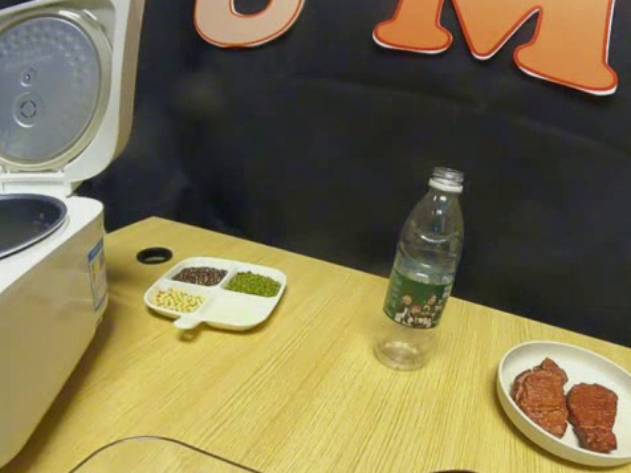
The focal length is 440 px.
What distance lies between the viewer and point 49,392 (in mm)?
268

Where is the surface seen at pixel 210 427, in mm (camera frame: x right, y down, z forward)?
(-93, 177, 316)

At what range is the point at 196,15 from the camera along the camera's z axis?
0.741 meters

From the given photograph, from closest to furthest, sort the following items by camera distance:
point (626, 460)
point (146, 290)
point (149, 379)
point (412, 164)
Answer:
point (626, 460), point (149, 379), point (146, 290), point (412, 164)

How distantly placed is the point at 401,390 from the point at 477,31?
0.561 meters

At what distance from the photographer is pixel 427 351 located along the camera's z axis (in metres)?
0.426

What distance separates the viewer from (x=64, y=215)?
0.325 m

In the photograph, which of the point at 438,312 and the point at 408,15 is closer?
the point at 438,312

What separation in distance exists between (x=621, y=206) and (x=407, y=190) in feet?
1.101

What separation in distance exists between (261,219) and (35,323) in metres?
0.584

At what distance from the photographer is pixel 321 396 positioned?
37.1 centimetres

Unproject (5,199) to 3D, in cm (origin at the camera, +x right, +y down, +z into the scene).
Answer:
(-33.1, -6.2, 36.7)

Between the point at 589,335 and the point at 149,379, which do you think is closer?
the point at 149,379

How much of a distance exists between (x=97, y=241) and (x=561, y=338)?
588 mm

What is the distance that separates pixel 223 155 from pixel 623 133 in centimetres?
69.7

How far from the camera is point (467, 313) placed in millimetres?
566

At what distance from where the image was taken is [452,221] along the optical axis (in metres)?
0.373

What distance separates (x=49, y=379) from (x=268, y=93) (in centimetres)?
62.4

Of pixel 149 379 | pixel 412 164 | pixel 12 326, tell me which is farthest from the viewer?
pixel 412 164

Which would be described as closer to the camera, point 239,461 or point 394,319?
point 239,461

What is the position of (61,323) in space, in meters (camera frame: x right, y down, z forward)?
(-0.209, 0.070, 0.296)

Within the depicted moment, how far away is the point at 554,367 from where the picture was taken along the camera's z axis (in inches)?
15.94

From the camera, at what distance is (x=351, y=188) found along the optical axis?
70.8 centimetres
